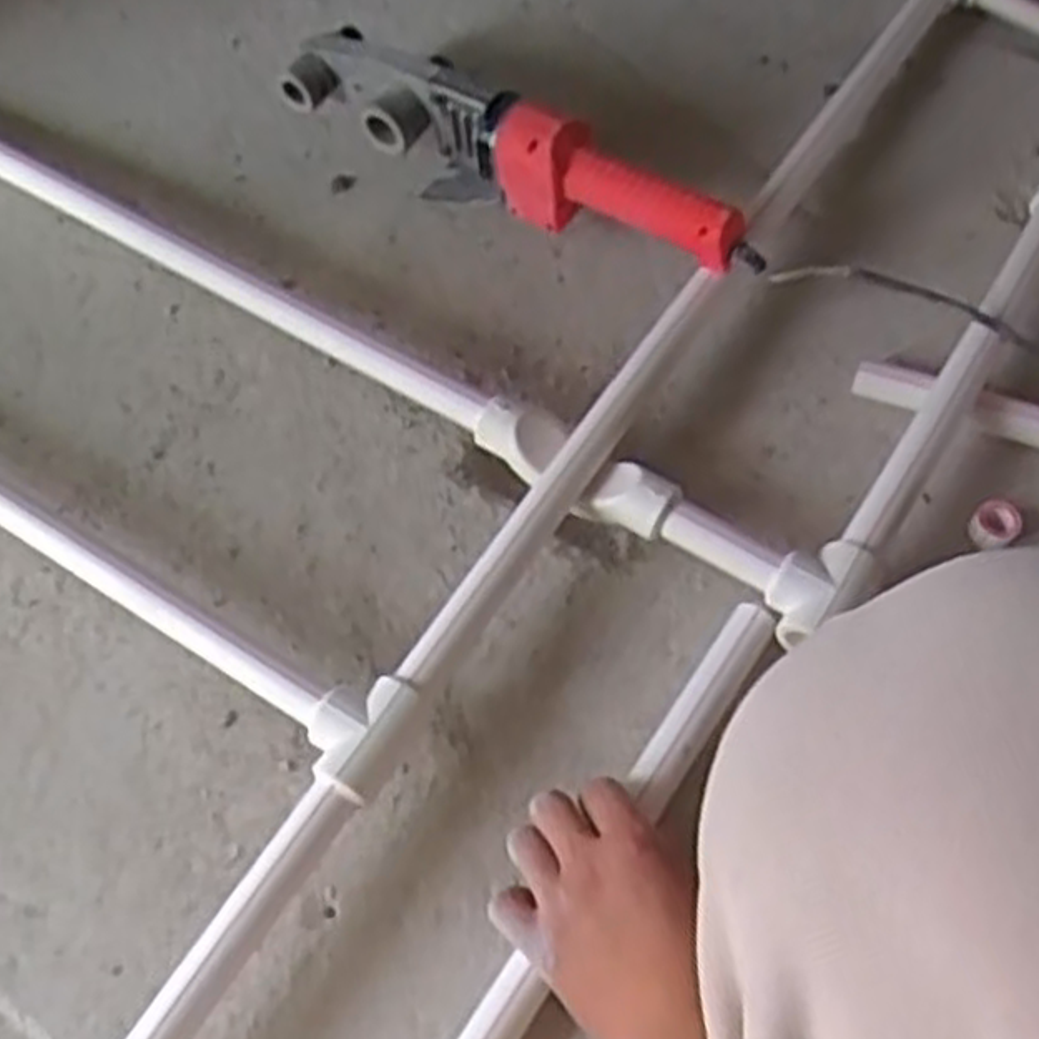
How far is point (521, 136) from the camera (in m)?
0.762
